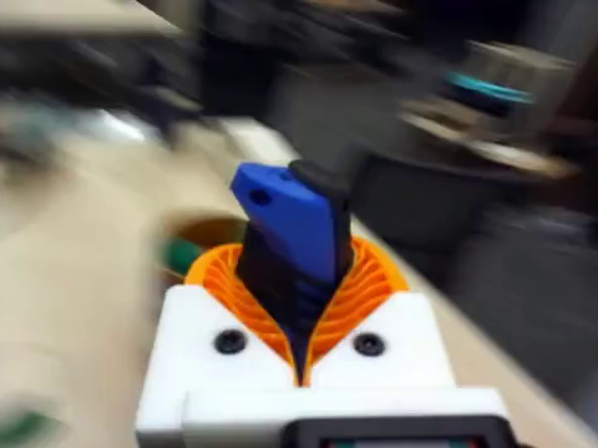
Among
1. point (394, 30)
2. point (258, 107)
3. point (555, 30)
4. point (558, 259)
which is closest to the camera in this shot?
point (258, 107)

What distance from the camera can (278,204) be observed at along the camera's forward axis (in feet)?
0.495

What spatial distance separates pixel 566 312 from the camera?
85.90 inches

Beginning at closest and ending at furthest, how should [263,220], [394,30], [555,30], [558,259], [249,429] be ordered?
[249,429] < [263,220] < [558,259] < [555,30] < [394,30]

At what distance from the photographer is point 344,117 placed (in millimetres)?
3484

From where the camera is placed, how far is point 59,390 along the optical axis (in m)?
0.447

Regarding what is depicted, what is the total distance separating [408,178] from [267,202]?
1018 millimetres

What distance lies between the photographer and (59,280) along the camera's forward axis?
1.862ft

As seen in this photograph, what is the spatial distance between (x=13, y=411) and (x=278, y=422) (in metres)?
0.437

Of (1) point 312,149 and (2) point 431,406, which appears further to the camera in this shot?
(1) point 312,149

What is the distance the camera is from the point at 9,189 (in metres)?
0.709

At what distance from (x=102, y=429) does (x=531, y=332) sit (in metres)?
2.014

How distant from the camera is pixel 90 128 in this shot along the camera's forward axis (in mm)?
919

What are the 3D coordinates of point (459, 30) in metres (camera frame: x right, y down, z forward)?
(1.569, -1.905, 4.473)

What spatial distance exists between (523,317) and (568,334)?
0.652 feet

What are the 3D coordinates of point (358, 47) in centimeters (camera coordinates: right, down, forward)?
(57.1, -170.7, 438.6)

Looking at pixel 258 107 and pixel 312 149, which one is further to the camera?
pixel 312 149

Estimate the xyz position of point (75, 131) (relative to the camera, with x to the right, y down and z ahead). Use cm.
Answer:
(-43.2, -18.0, 86.6)

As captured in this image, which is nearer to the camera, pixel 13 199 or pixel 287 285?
pixel 287 285

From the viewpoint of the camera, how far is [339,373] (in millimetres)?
112

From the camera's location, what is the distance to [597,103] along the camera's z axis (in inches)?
109.95

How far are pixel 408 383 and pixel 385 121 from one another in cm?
362.9

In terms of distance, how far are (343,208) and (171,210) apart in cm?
63.3
